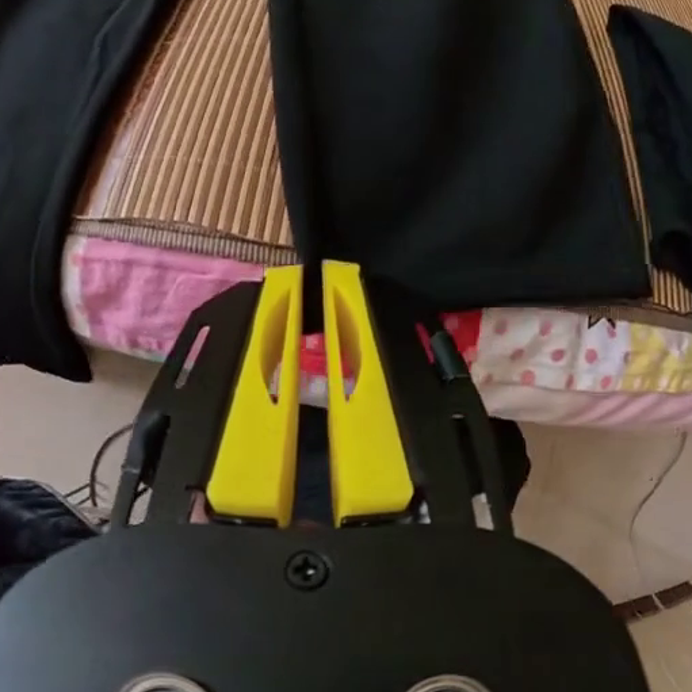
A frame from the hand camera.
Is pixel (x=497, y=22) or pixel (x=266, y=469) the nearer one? pixel (x=266, y=469)
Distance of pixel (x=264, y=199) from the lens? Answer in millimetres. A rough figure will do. 180
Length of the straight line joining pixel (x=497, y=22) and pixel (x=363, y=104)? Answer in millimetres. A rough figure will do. 127
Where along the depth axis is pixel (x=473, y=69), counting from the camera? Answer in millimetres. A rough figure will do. 178
